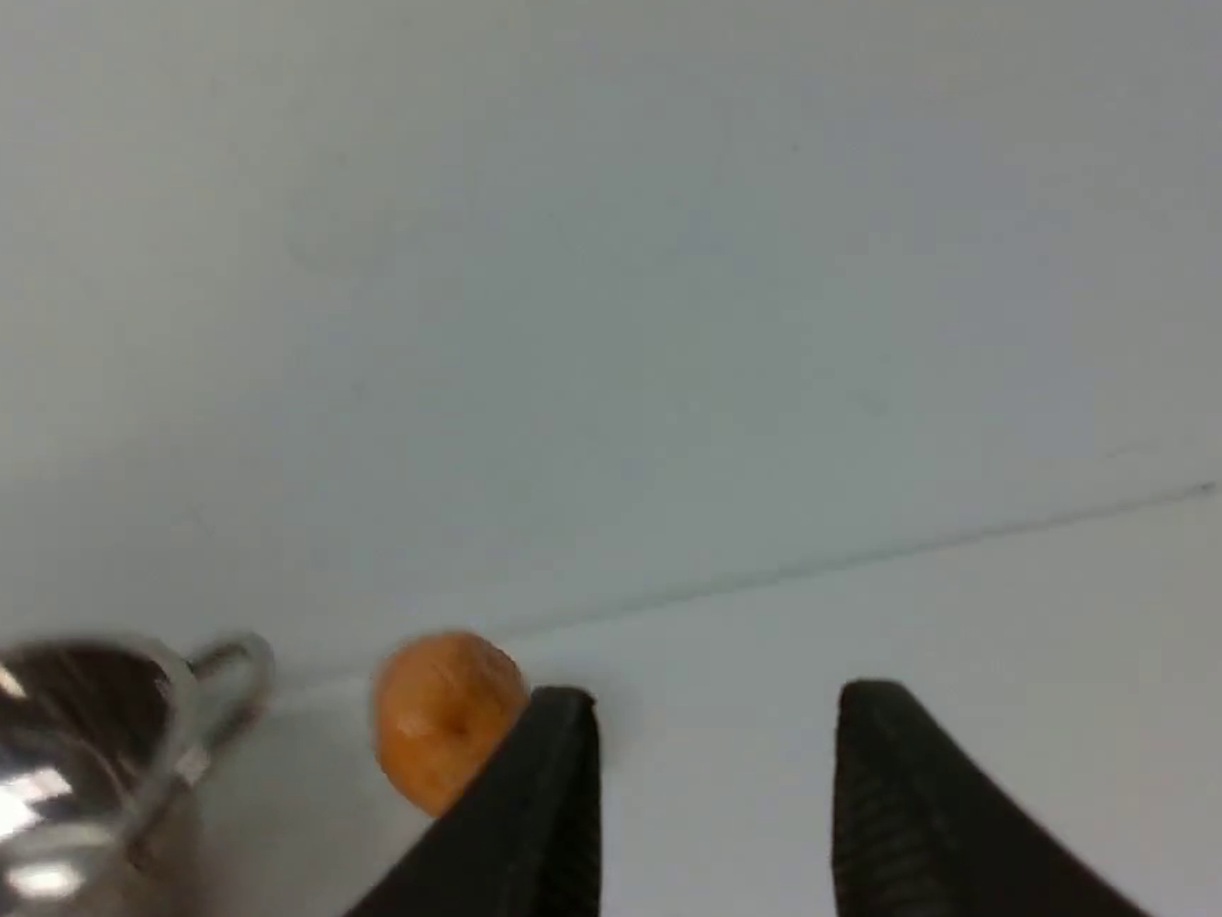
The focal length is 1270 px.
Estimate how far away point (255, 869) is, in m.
0.51
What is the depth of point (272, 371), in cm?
57.3
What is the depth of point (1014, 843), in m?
0.09
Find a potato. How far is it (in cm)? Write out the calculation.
Location: (444, 717)
Edges: (385, 773), (490, 643)
Span in pixels = √((490 - 385)² + (773 - 643)²) = 167 px
Physical span ≈ 6.4 cm
Depth = focal length × physical span / span in pixels = 1270 × 6.4 / 167 = 48.7 cm
